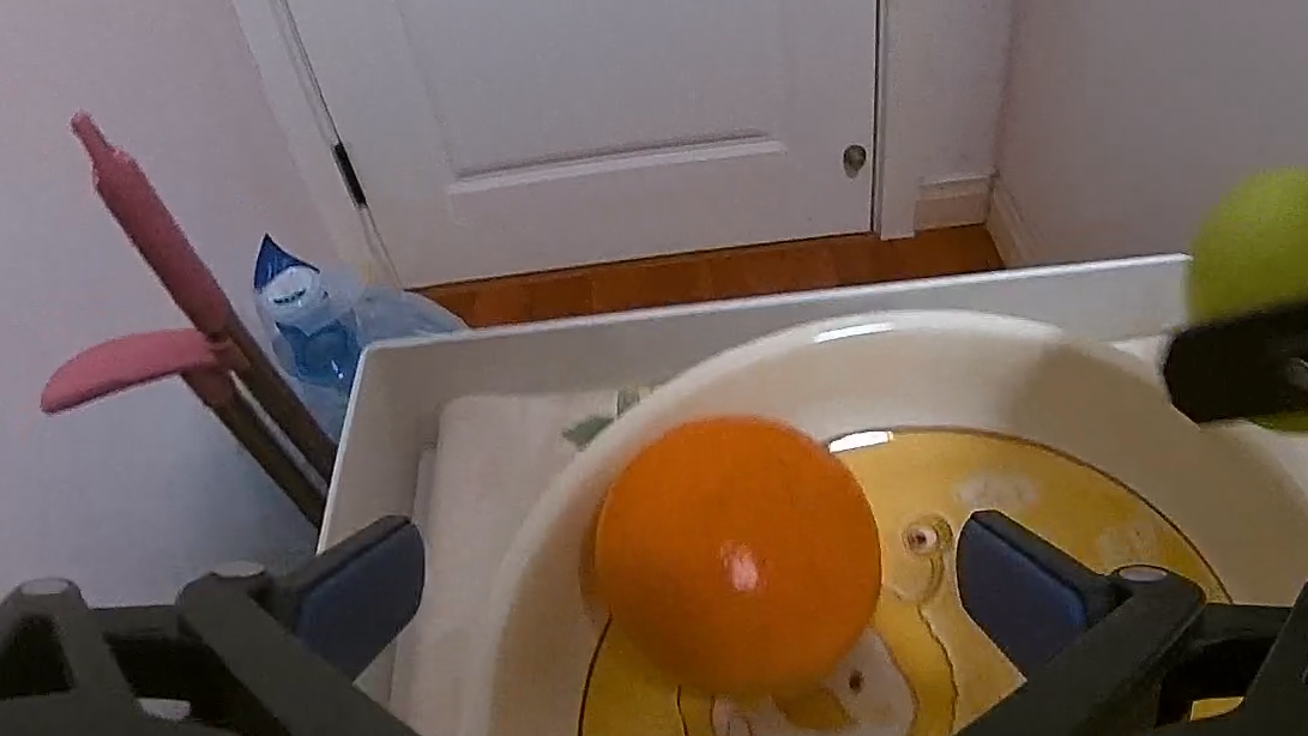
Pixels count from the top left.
How far away from the viewer does the orange sit? Answer: Roughly 167 mm.
Let's figure out how wide the orange is. Answer: 61 mm or so.
So how far away from us is the white worktop in this picture? Answer: Roughly 236 mm.
